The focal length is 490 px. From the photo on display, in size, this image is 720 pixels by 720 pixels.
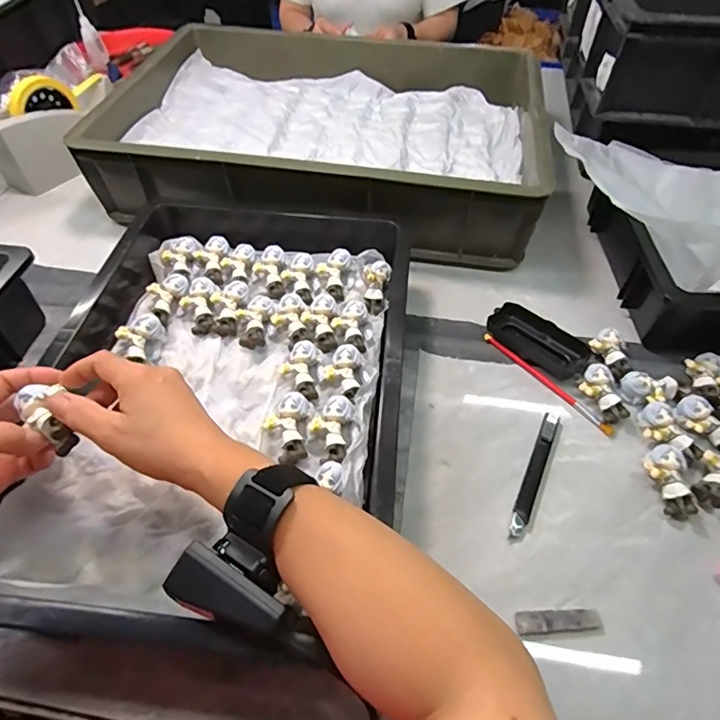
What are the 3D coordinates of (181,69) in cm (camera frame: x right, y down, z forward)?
(-27.7, -45.1, 75.8)

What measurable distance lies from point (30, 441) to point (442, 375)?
1.164ft

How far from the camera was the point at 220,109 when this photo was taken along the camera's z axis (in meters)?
0.716

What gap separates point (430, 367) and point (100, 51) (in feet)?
3.072

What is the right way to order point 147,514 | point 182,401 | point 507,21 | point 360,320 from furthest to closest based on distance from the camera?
point 507,21
point 360,320
point 147,514
point 182,401

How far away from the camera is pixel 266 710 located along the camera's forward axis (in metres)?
0.330

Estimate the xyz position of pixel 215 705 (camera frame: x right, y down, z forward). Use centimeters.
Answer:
(-9.9, 23.5, 33.2)

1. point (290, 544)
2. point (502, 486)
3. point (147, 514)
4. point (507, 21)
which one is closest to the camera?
point (290, 544)

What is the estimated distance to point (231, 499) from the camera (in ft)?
0.893

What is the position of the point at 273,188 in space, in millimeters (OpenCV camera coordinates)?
(-98, -193, 549)

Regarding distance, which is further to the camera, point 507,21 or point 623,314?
point 507,21

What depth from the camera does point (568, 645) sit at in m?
0.354

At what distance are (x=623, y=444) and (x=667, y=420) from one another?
4.3 centimetres

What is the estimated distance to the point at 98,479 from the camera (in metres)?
0.396

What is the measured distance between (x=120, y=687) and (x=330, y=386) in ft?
0.890

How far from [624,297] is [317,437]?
37.9 cm

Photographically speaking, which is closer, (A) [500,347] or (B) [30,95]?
(A) [500,347]

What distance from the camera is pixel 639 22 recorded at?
0.513m

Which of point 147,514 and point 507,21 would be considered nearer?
point 147,514

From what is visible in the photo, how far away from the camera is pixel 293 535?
26.5 cm

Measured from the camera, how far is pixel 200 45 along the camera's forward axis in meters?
0.774

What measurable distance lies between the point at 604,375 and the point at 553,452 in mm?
97

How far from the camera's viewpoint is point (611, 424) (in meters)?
0.466
